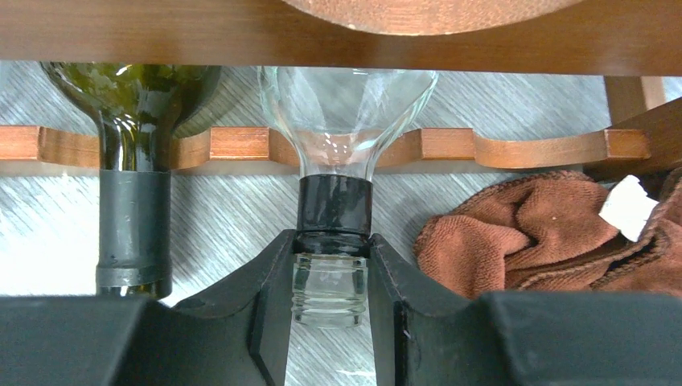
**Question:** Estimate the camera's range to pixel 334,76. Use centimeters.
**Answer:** About 12.9 centimeters from the camera.

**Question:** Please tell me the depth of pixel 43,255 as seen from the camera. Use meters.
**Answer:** 0.175 meters from the camera.

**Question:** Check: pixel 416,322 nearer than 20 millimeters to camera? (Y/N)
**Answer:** N

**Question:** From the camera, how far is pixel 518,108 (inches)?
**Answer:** It's about 8.5 inches away.

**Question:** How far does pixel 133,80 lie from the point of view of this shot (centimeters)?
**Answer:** Its depth is about 13.8 centimeters.

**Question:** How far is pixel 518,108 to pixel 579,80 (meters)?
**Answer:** Close to 0.049 meters.

